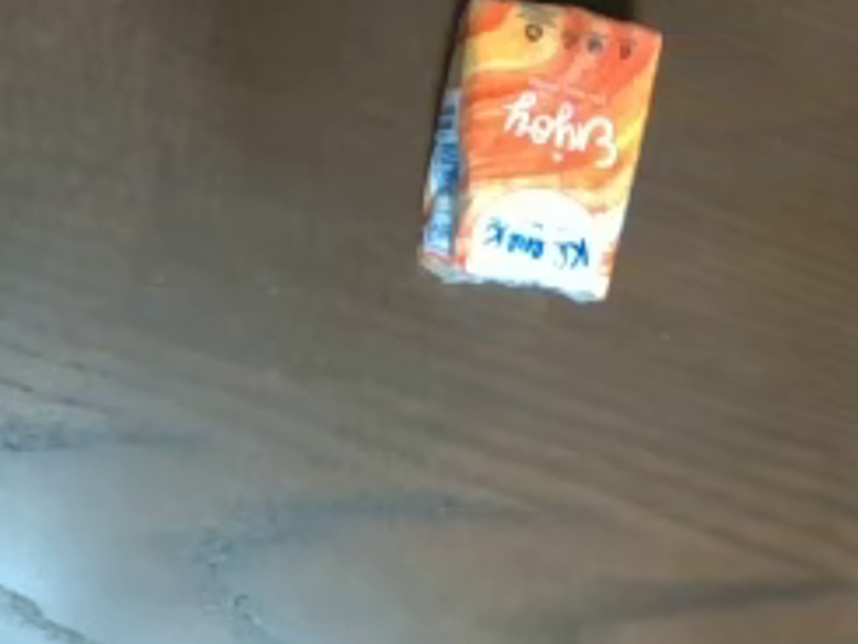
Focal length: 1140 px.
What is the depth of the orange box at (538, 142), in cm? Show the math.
Actual size ≈ 7.3 cm
Opposite edges: (511, 283), (564, 8)
Size in the image = sqrt((564 - 511)^2 + (283 - 8)^2) = 280 px
Distance from the camera = focal length * actual size / size in the image = 1140 * 7.3 / 280 = 29.7 cm
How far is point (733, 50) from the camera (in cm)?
34.1
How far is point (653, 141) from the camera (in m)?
0.340
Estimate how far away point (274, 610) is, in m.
0.339
